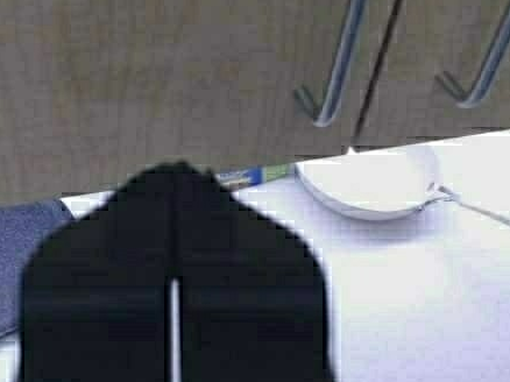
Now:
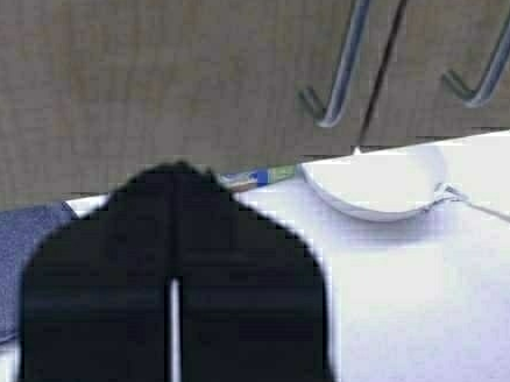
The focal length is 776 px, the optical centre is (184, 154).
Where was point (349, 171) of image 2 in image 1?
[343, 171]
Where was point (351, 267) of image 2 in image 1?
[343, 266]
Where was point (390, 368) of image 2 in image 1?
[382, 367]
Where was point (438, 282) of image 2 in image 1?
[430, 282]
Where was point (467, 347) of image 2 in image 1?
[458, 347]
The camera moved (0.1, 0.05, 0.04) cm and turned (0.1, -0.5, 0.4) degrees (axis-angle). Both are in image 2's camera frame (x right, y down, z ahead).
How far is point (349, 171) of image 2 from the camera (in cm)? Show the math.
In image 1: (343, 171)
Lens distortion: small
Corrected for the turn = (343, 171) rotated by (-0.1, 0.5, -0.4) degrees = (350, 171)
Disparity in x = 350 − 349 = 1 px, too small to triangulate
Depth ≈ 85.3 cm
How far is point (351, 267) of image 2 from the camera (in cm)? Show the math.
In image 1: (343, 266)
Lens distortion: small
Corrected for the turn = (343, 266) rotated by (-0.1, 0.5, -0.4) degrees = (351, 266)
Disparity in y = 266 − 267 = -1 px, too small to triangulate
Depth ≈ 75.9 cm
